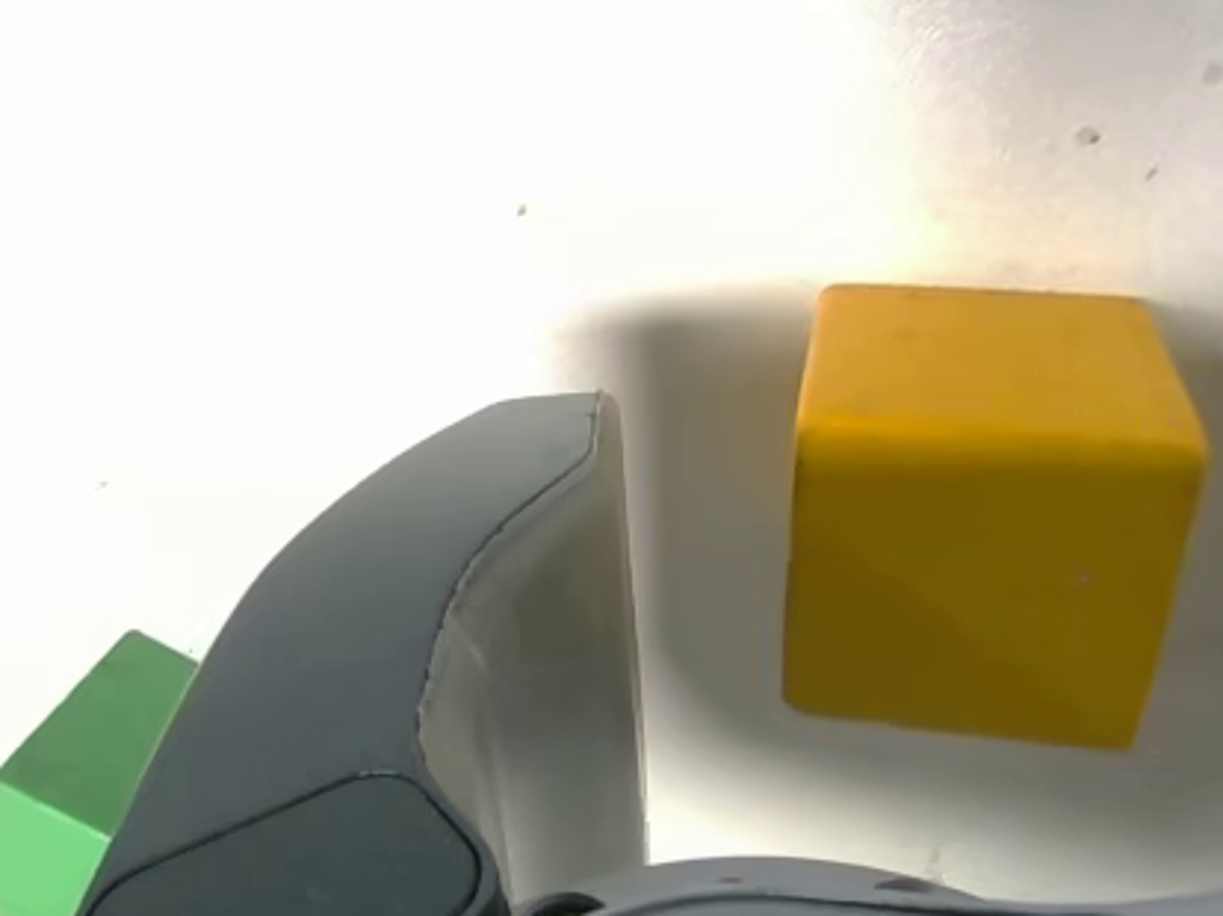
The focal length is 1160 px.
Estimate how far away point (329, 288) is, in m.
0.17
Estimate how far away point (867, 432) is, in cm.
11.5
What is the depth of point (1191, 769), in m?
0.18
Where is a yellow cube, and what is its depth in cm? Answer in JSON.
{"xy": [999, 474], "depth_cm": 11.3}
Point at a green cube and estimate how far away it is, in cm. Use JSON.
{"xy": [66, 784], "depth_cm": 18.6}
